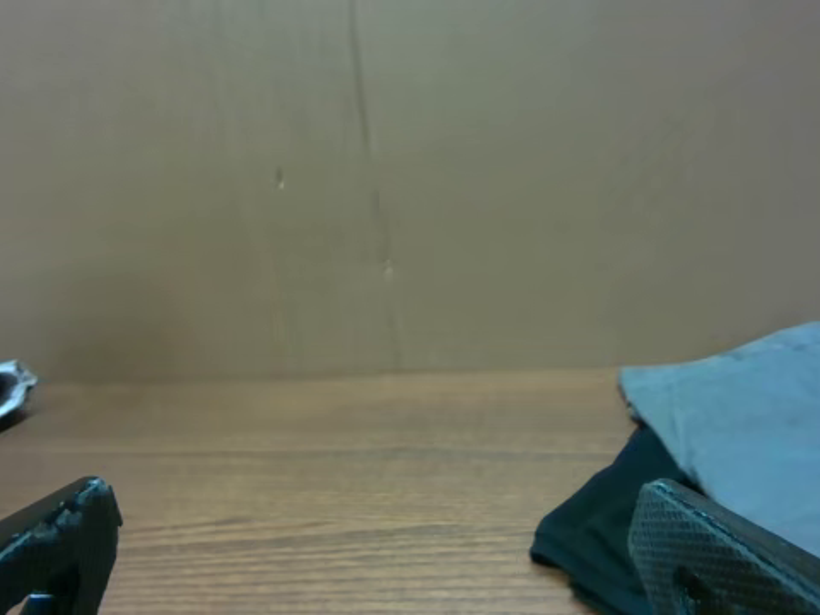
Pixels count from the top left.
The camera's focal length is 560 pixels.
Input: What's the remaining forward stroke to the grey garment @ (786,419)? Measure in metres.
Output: roughly 0.267 metres
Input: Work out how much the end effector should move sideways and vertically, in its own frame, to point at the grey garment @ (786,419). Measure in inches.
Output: right 12.0 inches, then down 6.9 inches
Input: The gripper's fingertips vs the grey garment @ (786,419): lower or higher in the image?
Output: lower
